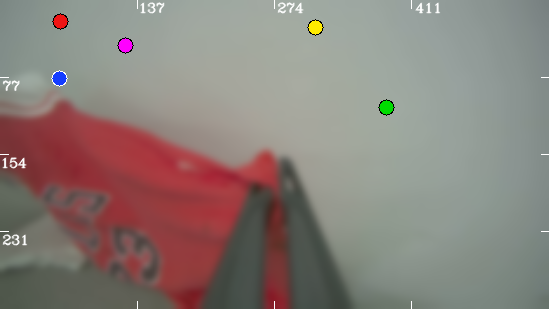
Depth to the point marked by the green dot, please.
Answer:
20.9cm.
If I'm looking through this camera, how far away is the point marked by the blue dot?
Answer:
It's roughly 29.9cm from the lens.
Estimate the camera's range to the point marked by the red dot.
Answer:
That's 25.6cm.
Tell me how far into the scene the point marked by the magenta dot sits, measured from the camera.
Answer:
It's roughly 24.8cm from the lens.
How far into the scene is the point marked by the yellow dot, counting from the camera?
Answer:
Its depth is about 19.7cm.
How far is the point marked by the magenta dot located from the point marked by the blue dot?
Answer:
I get 15.3cm.
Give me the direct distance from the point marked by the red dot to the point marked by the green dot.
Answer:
About 41.7cm, straight-line.
